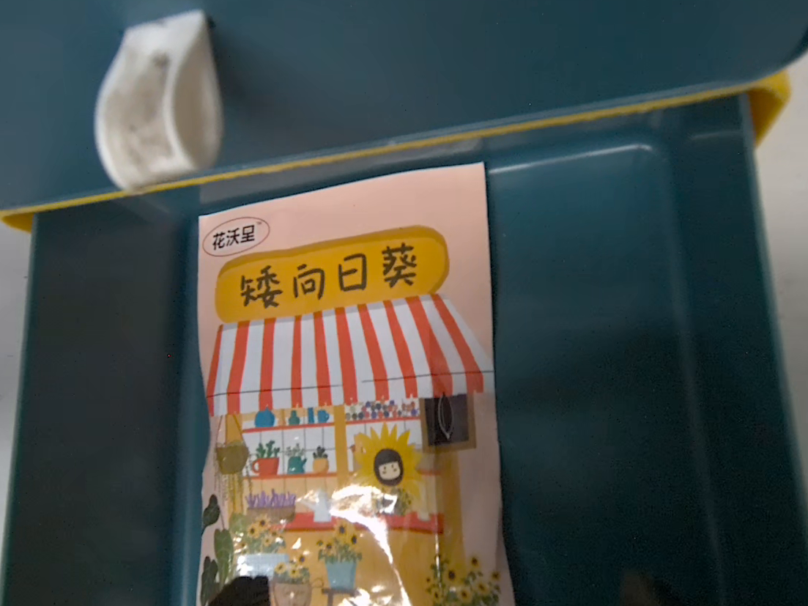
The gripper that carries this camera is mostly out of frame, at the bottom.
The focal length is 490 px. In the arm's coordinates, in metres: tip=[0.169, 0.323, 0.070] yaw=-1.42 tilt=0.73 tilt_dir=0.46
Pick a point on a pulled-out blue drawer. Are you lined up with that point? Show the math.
Pulled-out blue drawer: pixel (634, 415)
Where the gripper would land if it went straight down: (492, 542)
Offset right in the image: about 0.043 m
Offset up in the image: about 0.036 m
Image right, in the arm's axes = (cos(yaw), sin(yaw)) = (cos(-1.42), sin(-1.42)) = (0.150, -0.989)
Image up, in the arm's axes = (-sin(yaw), cos(yaw)) = (0.989, 0.150)
Move = offset right * image right + offset up * image up = 0.043 * (0.150, -0.989) + 0.036 * (0.989, 0.150) = (0.042, -0.037) m
Target = tip + move = (0.169, 0.323) + (0.042, -0.037) = (0.211, 0.286) m
Length of the move = sqrt(0.042^2 + (-0.037)^2) = 0.056 m
Lined up (within 0.02 m)? 0.056 >= 0.02, so no
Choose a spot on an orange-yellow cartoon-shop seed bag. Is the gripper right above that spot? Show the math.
Orange-yellow cartoon-shop seed bag: pixel (351, 415)
Where the gripper would land if it went straight down: (492, 542)
Offset right in the image: about -0.046 m
Offset up in the image: about 0.035 m
Image right, in the arm's axes = (cos(yaw), sin(yaw)) = (cos(-1.42), sin(-1.42)) = (0.150, -0.989)
Image up, in the arm's axes = (-sin(yaw), cos(yaw)) = (0.989, 0.150)
Move = offset right * image right + offset up * image up = -0.046 * (0.150, -0.989) + 0.035 * (0.989, 0.150) = (0.028, 0.051) m
Target = tip + move = (0.169, 0.323) + (0.028, 0.051) = (0.197, 0.374) m
Length of the move = sqrt(0.028^2 + 0.051^2) = 0.058 m
Lined up (within 0.02 m)? 0.058 >= 0.02, so no
